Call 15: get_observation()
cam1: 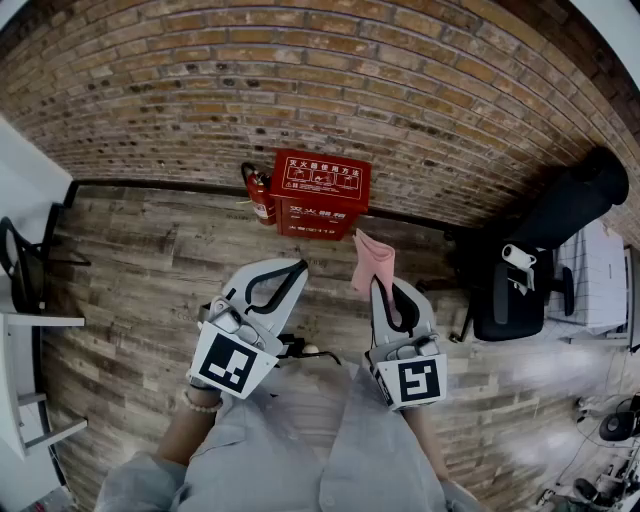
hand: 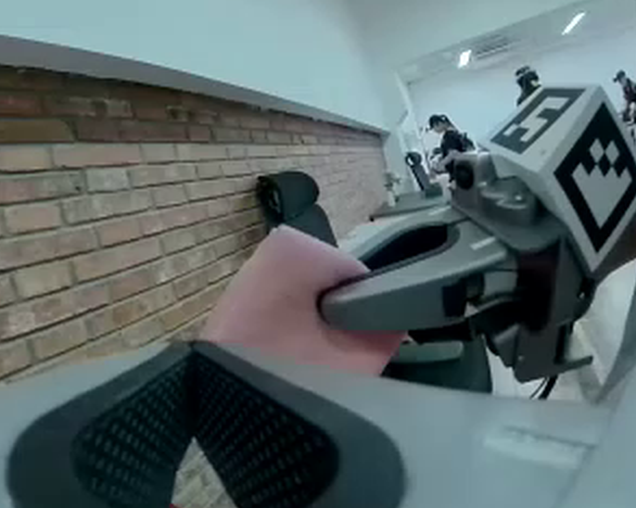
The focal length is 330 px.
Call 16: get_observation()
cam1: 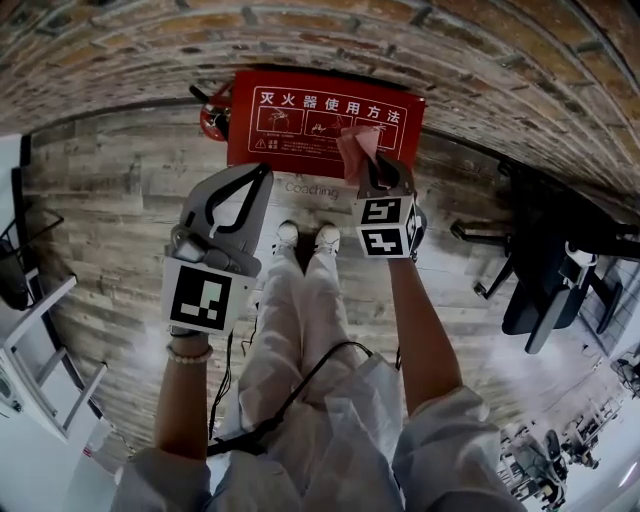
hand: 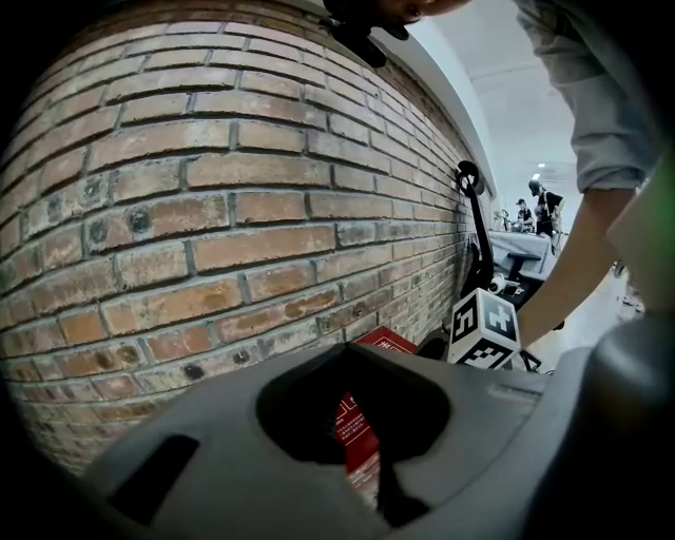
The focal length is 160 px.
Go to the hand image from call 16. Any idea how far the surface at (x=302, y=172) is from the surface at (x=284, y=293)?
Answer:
21.0 cm.
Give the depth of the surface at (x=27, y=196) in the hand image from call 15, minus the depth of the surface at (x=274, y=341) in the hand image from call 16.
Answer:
15.0 cm.
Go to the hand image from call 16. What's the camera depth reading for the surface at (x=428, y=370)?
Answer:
6.1 cm.
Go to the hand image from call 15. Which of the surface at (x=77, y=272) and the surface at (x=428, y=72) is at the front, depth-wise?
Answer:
The surface at (x=77, y=272).
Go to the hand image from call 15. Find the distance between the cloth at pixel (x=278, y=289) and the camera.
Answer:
19.3 cm.
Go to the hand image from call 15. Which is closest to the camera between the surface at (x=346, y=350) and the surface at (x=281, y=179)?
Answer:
The surface at (x=346, y=350).
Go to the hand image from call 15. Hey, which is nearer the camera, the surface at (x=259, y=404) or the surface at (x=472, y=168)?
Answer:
The surface at (x=259, y=404).
